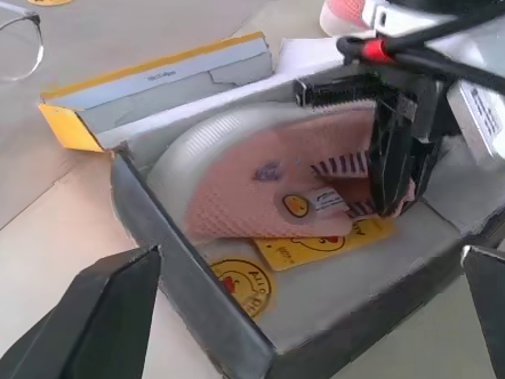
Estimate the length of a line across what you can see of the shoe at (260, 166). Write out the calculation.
Real span ~ 6.9 cm
Opposite edges: (258, 104), (264, 236)
Span in pixels = sqrt((264 - 258)**2 + (236 - 104)**2) = 132 px
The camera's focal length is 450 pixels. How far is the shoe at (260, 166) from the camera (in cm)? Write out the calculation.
Distance = focal length * real span / span in pixels = 450 * 6.9 / 132 = 23.5 cm
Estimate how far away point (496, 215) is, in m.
0.192
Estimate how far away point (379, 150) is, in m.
0.229
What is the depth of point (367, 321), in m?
0.184
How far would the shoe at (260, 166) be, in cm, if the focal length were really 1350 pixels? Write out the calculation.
Distance = focal length * real span / span in pixels = 1350 * 6.9 / 132 = 70.6 cm
